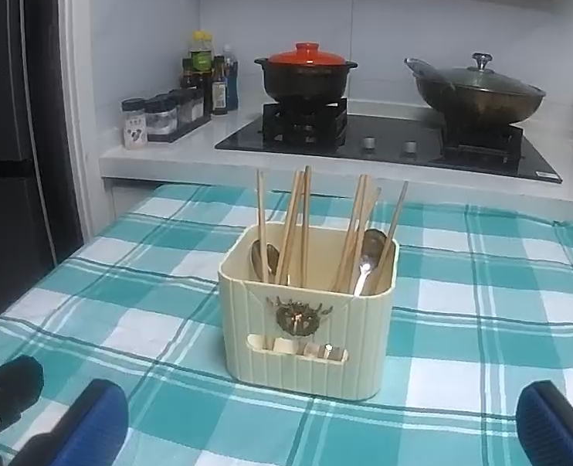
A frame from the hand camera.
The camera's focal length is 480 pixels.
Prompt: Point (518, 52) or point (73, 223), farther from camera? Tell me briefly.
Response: Looking at point (518, 52) and point (73, 223), the one further back is point (518, 52).

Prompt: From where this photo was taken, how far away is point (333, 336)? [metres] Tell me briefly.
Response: The range from the camera to point (333, 336) is 0.410 m.

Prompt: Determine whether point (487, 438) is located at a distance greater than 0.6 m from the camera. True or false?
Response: False.

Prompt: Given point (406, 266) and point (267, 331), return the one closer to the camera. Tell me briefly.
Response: Between point (267, 331) and point (406, 266), the nearer to the camera turns out to be point (267, 331).

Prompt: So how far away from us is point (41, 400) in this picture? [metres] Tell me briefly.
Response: Point (41, 400) sits 0.424 m from the camera.

